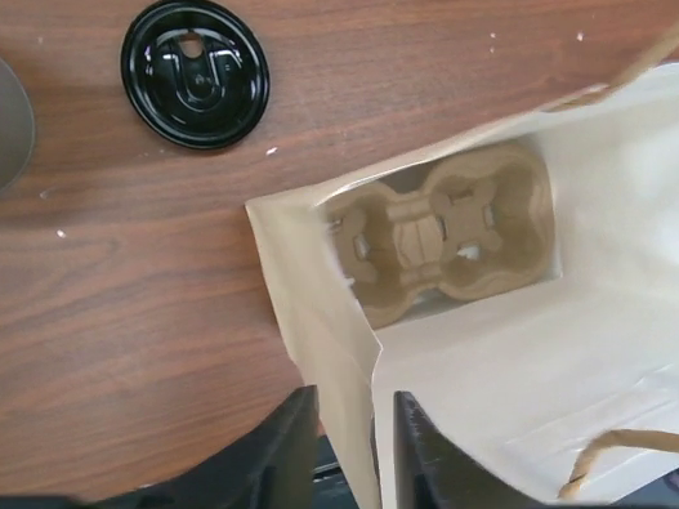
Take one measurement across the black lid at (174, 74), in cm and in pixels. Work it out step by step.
True span: about 8.8 cm
Opposite edges: (123, 74), (268, 74)
Apparent span = 268 - 123 = 145 px
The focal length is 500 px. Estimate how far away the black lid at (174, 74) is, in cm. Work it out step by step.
Distance from the camera = focal length * true span / apparent span = 500 * 8.8 / 145 = 30.3 cm
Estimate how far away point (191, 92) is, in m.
0.33
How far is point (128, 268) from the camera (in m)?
0.35
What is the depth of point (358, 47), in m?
0.36
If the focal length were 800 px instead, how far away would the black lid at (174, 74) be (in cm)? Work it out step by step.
Distance from the camera = focal length * true span / apparent span = 800 * 8.8 / 145 = 48.6 cm
